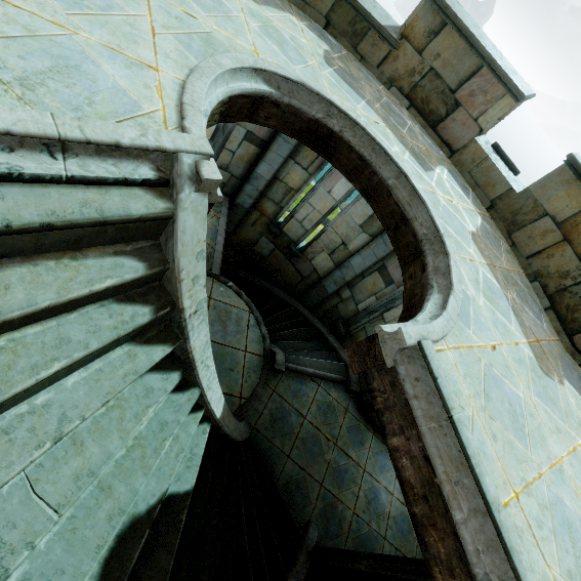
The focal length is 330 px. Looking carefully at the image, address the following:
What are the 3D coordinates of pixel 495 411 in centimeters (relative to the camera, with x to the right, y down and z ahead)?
(190, 113, 310)

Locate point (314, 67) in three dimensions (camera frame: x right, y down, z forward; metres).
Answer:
(0.33, -3.19, 4.80)

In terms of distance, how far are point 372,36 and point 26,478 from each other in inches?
306

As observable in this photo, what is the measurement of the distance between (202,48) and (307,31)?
10.3 feet

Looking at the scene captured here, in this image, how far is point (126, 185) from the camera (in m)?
2.09

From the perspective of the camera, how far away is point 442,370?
2737 mm

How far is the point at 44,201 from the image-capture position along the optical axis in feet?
5.70

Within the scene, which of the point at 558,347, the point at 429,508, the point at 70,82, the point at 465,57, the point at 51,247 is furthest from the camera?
the point at 465,57

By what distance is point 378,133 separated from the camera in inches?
198

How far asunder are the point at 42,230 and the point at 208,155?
3.82 feet

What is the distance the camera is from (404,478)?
273 cm

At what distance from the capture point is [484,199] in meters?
6.54

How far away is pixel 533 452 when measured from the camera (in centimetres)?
314

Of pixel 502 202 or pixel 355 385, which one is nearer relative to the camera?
pixel 502 202

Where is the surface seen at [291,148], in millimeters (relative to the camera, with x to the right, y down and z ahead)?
(5, -3304, 7738)

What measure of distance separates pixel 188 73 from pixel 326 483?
7.23 metres

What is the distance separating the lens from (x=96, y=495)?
2321 millimetres

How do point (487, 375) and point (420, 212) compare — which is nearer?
point (487, 375)

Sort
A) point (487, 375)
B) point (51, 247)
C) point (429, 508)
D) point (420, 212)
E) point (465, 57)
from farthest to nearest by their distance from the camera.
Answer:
point (465, 57)
point (420, 212)
point (487, 375)
point (429, 508)
point (51, 247)

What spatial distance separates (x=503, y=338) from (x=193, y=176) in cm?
393

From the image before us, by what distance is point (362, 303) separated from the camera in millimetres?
8789

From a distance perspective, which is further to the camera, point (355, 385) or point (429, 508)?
point (355, 385)

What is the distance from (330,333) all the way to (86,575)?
7853 millimetres
